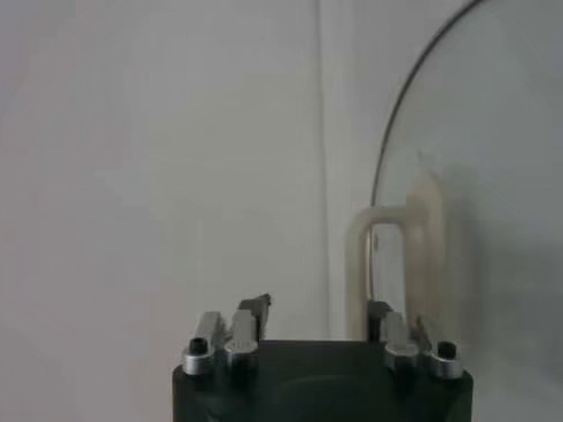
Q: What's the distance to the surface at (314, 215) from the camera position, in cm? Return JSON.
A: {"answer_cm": 50.8}
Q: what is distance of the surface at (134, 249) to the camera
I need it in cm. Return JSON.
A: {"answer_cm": 48.8}
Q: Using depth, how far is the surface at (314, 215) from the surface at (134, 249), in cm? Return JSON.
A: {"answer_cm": 23.7}
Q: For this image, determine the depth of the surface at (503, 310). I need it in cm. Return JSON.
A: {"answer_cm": 17.7}
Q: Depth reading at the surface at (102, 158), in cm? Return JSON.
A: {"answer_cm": 49.0}
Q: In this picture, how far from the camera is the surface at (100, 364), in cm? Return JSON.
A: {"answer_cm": 47.9}
